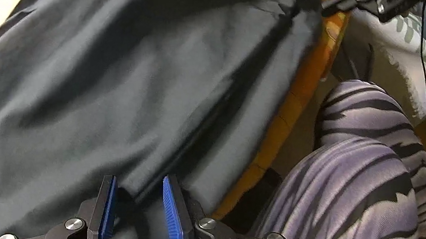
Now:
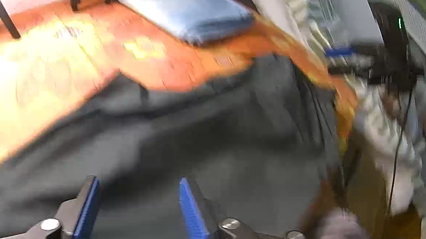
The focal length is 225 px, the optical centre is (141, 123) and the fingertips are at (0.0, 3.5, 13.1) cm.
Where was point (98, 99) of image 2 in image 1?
[26, 4]
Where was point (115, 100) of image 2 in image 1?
out of view
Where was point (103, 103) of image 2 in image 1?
[29, 6]
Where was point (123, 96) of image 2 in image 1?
out of view
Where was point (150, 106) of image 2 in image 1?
out of view
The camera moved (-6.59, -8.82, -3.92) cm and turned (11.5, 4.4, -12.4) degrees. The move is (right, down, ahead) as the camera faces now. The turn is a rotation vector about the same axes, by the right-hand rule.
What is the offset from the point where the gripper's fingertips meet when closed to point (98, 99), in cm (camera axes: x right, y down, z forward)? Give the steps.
Same point in image 1: (26, 4)
Lens distortion: too large to triangulate
Estimated depth ≈ 25.4 cm
Right of the camera = (x − centre x) × depth ÷ focal length = (98 − 141) × 25.4 ÷ 225 = -4.9 cm
Down from the camera = (y − centre y) × depth ÷ focal length = (99 − 123) × 25.4 ÷ 225 = -2.7 cm
From the fingertips = (right, down, depth) − fingertips = (-4.9, -2.7, 25.4) − (0.0, 3.5, 13.1) = (-4.9, -6.2, 12.3) cm
Would closing now pinch that exact spot? no
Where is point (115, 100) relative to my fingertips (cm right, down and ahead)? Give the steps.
Same point in image 1: out of view, so can't triangulate
Estimated depth ≈ 25.5 cm
Right of the camera = (x − centre x) × depth ÷ focal length = (115 − 141) × 25.5 ÷ 225 = -2.9 cm
Down from the camera = (y − centre y) × depth ÷ focal length = (100 − 123) × 25.5 ÷ 225 = -2.6 cm
From the fingertips = (right, down, depth) − fingertips = (-2.9, -2.6, 25.5) − (0.0, 3.5, 13.1) = (-2.9, -6.1, 12.4) cm
Would closing now pinch that exact spot? no
